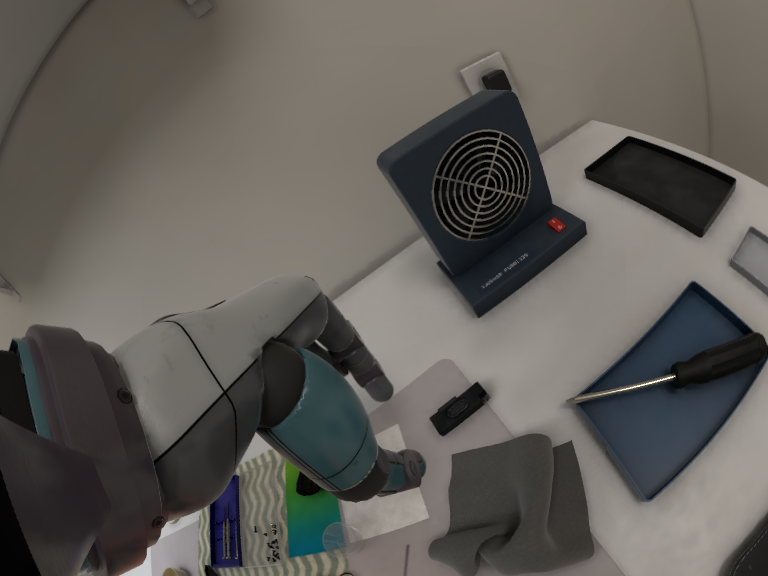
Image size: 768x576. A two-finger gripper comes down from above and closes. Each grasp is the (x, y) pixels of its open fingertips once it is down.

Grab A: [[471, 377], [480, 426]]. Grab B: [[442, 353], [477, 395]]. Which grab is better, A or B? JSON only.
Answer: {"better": "A", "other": "finger_hits_object"}

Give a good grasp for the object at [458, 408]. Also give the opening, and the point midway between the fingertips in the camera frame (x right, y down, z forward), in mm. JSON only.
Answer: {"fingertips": [[449, 393], [473, 426]], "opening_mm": 45, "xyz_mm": [72, 114, 268]}

